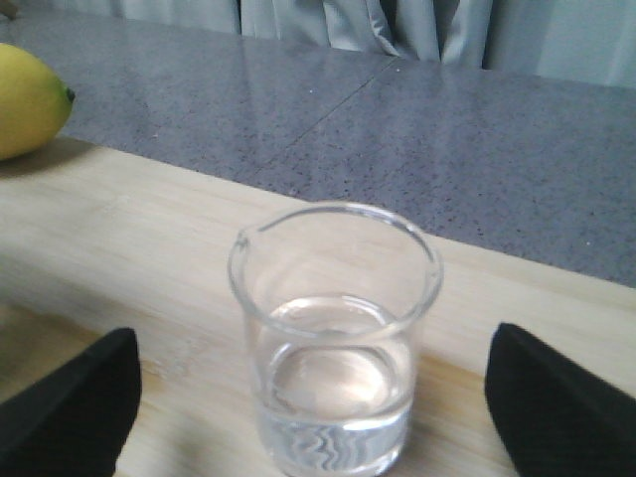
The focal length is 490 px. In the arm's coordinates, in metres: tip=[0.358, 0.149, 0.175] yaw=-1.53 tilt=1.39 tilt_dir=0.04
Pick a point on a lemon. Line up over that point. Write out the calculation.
Lemon: pixel (36, 101)
Where the gripper would land: (328, 451)
Error right in the image ≈ -0.148 m
Error up in the image ≈ 0.176 m
Image right, in the arm's axes = (cos(yaw), sin(yaw)) = (cos(-1.53), sin(-1.53)) = (0.041, -0.999)
Image up, in the arm's axes = (-sin(yaw), cos(yaw)) = (0.999, 0.041)
Move = error right × image right + error up × image up = -0.148 × (0.041, -0.999) + 0.176 × (0.999, 0.041) = (0.170, 0.155) m
New position = tip + move = (0.358, 0.149) + (0.170, 0.155) = (0.528, 0.304) m
Length of the move = √(0.170² + 0.155²) = 0.230 m
Lined up before moving (within 0.02 m)? 0.230 ≥ 0.02, so no
